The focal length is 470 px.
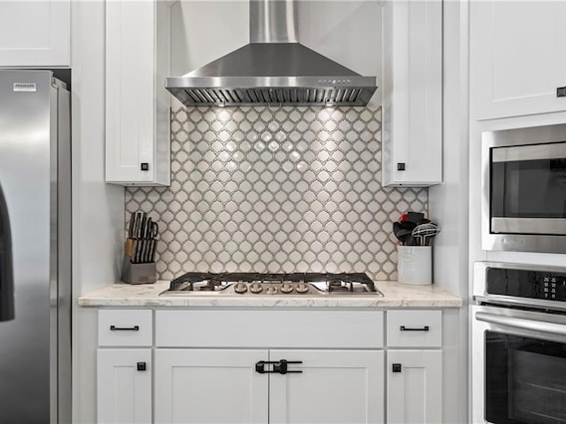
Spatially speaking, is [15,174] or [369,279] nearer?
[15,174]

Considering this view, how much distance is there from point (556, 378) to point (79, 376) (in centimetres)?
193

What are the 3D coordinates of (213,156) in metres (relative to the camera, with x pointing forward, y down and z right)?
(2.65, -0.31, -0.39)

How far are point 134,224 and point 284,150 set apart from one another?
898mm

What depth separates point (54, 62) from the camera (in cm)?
209

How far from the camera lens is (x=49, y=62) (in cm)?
210

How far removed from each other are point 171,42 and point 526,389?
7.89 ft

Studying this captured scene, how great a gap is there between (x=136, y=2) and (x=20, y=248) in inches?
50.5

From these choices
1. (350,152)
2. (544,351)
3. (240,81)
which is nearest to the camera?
(544,351)

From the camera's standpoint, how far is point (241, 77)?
2203mm

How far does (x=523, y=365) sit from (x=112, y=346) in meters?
1.69

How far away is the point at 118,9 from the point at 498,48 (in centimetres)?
175

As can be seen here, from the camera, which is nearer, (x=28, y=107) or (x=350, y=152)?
(x=28, y=107)

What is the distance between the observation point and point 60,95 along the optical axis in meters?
2.01

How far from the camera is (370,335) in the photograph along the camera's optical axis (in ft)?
6.66

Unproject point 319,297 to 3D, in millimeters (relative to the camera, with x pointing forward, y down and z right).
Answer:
(2057, 370, 158)

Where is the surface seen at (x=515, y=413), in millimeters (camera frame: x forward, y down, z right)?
(1844, 789, 910)

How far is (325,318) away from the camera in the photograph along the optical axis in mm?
2039

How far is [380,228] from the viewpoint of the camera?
2.63 metres

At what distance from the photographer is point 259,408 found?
6.69 feet

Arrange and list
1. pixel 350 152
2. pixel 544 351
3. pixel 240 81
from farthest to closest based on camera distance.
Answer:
1. pixel 350 152
2. pixel 240 81
3. pixel 544 351

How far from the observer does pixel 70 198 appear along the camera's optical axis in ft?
6.77

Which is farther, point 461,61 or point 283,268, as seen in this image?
point 283,268
